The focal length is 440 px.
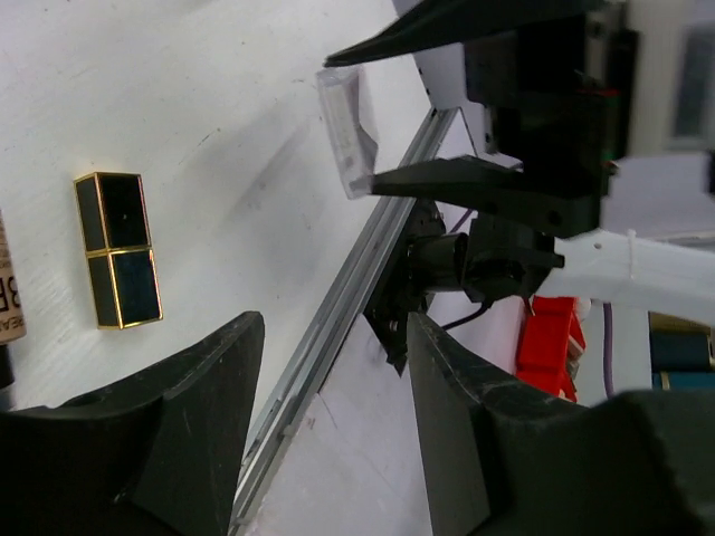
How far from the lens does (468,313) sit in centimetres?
64.5

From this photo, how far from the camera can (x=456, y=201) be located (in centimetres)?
22.7

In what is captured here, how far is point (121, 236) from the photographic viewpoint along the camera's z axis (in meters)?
0.207

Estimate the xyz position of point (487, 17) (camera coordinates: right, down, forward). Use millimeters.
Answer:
(57, -105, 178)

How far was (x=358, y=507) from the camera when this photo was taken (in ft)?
1.275

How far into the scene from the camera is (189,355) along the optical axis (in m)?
0.101

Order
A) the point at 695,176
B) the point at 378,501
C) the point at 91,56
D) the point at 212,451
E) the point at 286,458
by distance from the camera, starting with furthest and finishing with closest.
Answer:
the point at 695,176 > the point at 378,501 > the point at 286,458 > the point at 91,56 > the point at 212,451

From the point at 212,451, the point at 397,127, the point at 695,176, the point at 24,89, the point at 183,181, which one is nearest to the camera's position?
the point at 212,451

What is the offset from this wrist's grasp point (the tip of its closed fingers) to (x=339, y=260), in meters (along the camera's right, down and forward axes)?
(-0.004, -0.027, 0.239)

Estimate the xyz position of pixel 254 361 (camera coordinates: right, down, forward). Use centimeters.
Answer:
(-3.0, 2.8, 13.9)

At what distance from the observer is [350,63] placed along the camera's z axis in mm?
210

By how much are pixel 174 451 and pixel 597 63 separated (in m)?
0.193

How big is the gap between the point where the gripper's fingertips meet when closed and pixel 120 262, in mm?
120

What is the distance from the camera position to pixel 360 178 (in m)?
0.224

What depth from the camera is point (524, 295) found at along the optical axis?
0.408 meters

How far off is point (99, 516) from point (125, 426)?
0.52 inches

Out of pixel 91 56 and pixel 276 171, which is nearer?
pixel 91 56

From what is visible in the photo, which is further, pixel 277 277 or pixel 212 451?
pixel 277 277

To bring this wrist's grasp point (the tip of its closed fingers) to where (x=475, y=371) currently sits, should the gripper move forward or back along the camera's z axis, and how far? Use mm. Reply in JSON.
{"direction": "back", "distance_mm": 59}

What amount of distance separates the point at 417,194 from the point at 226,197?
0.129 metres

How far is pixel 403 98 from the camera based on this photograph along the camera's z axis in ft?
1.683

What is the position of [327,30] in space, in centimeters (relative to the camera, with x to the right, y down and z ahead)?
(-1.9, -21.8, 39.4)

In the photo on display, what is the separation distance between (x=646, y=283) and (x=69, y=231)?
0.423m

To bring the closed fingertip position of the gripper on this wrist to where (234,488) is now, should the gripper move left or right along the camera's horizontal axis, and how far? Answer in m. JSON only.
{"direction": "left", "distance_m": 0.026}

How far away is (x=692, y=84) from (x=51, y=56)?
0.272 metres

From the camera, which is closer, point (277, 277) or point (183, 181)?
point (183, 181)

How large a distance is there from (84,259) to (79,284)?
0.040 ft
